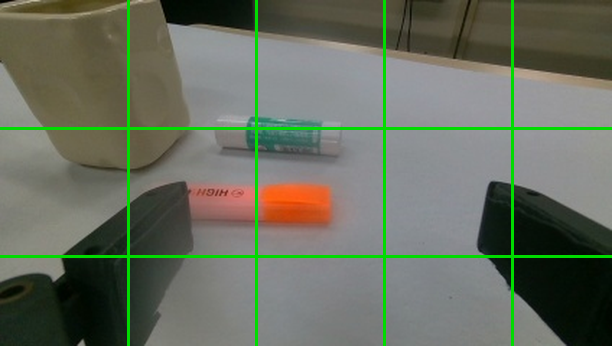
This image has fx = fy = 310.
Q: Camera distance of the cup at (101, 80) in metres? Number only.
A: 0.183
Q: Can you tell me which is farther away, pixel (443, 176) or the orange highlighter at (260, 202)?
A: pixel (443, 176)
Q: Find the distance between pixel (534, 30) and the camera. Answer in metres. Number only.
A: 1.207
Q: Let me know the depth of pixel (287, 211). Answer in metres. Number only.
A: 0.182
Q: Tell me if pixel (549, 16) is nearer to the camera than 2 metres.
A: Yes
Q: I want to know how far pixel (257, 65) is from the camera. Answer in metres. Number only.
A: 0.405
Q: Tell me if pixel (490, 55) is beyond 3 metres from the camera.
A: No
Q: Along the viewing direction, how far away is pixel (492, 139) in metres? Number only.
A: 0.255
